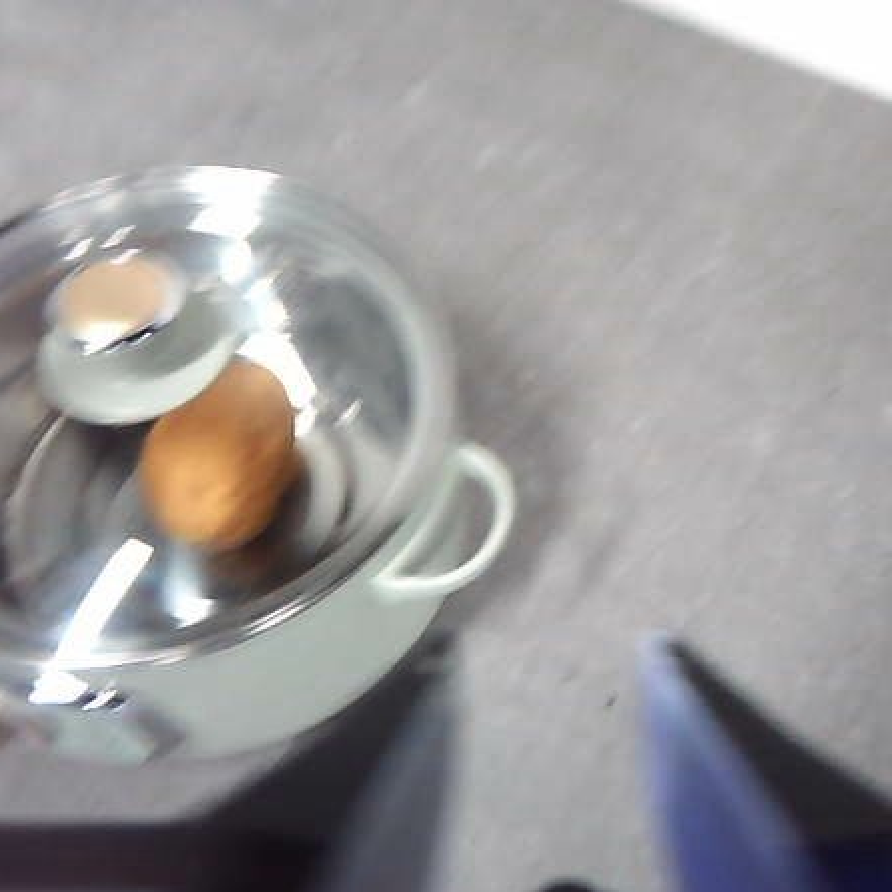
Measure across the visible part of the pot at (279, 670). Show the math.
True span: about 27.3 cm
Edges: (188, 166), (226, 754)
Span in pixels = sqrt((226 - 188)^2 + (754 - 166)^2) = 589 px
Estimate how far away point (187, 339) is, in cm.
34.1
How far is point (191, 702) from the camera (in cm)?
35.5
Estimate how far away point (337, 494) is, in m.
0.462
